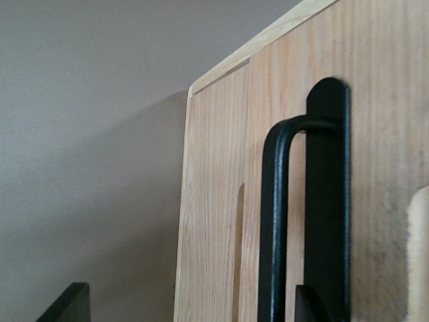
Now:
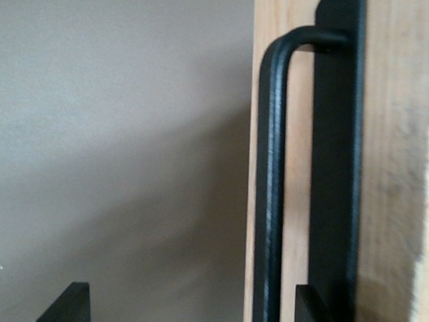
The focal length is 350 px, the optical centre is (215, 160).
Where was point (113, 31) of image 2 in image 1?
out of view
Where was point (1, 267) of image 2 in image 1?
out of view
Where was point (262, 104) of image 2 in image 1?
moved
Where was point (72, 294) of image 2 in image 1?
on the gripper
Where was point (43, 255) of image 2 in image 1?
out of view
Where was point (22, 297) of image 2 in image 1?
out of view
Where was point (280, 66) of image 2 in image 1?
moved
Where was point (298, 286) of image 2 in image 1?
on the gripper
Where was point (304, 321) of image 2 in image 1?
on the gripper
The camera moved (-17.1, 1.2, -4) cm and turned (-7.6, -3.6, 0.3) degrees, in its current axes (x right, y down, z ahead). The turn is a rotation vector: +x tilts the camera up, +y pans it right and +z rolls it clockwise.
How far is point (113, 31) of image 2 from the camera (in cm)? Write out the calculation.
In image 1: out of view, so can't triangulate
Estimated depth ≈ 34.4 cm
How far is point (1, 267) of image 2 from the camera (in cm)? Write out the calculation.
In image 1: out of view, so can't triangulate
Estimated depth ≈ 32.3 cm
